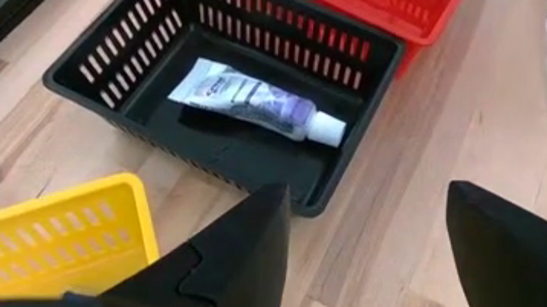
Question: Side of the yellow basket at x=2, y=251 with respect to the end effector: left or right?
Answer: Left for the yellow basket at x=2, y=251.

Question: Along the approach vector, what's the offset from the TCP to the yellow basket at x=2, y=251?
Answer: Looks like 3.4 inches.

